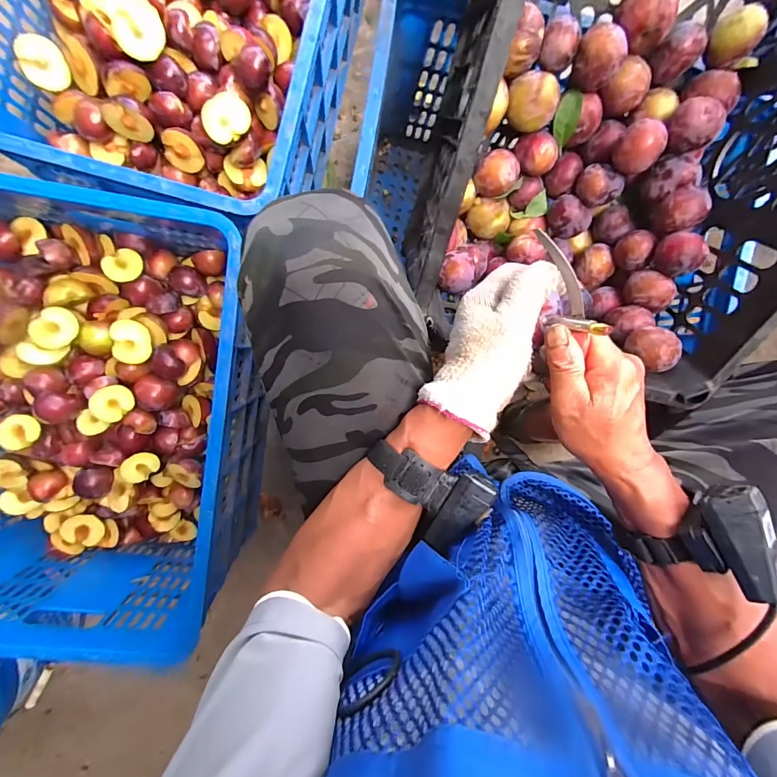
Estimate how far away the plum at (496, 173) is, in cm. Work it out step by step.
Endpoints: (496, 149), (496, 198)
Physical span ≈ 6.2 cm
Apparent span = 198 - 149 = 49 px
Focal length ≈ 380 px
Depth = focal length * physical span / apparent span = 380 * 6.2 / 49 = 48.1 cm
